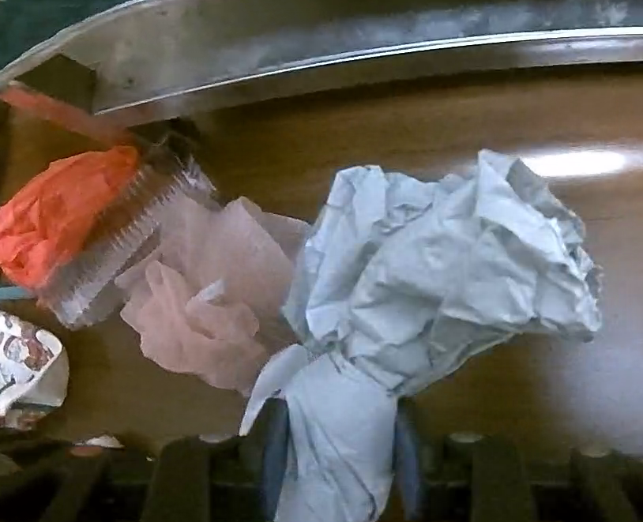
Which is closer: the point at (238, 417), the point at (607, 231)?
the point at (607, 231)

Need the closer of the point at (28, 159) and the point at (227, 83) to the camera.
the point at (227, 83)

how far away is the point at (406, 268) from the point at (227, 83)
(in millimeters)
208 millimetres

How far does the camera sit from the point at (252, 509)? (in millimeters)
89 millimetres

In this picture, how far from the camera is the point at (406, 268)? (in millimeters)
123 millimetres

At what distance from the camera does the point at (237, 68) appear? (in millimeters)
293 millimetres

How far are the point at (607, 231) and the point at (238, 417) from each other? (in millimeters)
270 millimetres

